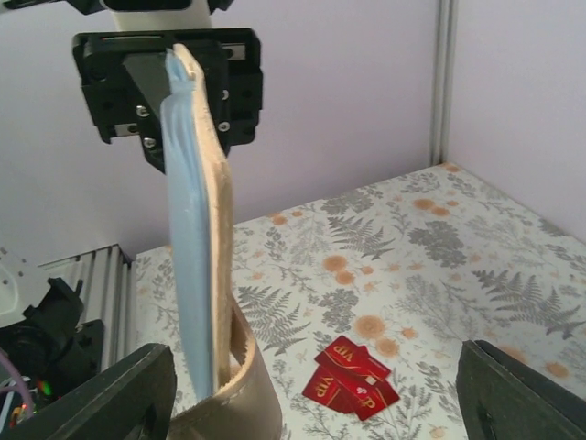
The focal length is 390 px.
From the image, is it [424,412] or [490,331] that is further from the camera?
[490,331]

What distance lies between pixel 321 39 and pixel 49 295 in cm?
58.4

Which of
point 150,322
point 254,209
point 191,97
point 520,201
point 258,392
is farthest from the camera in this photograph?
point 254,209

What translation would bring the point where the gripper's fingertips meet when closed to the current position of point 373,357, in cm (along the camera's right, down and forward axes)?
(9.6, 14.1, 39.9)

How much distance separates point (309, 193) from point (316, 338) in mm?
397

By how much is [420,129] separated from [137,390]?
2.912 ft

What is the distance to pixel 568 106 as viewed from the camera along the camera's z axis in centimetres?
57.5

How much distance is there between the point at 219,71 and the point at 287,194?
646 mm

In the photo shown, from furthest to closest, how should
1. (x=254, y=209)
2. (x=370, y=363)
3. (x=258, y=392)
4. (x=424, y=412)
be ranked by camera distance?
(x=254, y=209)
(x=370, y=363)
(x=424, y=412)
(x=258, y=392)

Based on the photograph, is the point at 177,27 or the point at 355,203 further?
the point at 355,203

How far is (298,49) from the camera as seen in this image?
0.706 metres

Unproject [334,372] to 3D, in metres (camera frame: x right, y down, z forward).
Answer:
(0.052, 0.190, 0.485)

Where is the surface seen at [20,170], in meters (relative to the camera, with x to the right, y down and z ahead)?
(-0.453, -0.083, 0.673)

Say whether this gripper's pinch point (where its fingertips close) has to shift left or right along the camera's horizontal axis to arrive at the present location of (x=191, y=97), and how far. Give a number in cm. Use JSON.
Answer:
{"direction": "left", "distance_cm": 3.8}

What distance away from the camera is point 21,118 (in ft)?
2.083

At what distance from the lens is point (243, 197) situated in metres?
0.822

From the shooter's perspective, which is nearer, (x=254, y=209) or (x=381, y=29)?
(x=381, y=29)

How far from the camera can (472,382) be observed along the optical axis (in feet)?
0.281

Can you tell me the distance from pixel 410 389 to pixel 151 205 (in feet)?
1.864

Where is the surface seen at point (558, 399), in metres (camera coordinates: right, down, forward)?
(0.042, 0.029, 0.060)

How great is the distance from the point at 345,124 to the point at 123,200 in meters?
0.460

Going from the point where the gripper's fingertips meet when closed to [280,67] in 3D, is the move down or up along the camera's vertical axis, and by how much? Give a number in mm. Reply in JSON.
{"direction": "up", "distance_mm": 310}

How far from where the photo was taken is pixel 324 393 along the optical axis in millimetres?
465

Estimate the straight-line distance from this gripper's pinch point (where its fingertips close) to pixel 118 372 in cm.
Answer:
4.4

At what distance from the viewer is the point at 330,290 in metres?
0.608

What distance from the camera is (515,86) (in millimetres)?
658

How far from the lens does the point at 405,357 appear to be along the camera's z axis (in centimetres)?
48.9
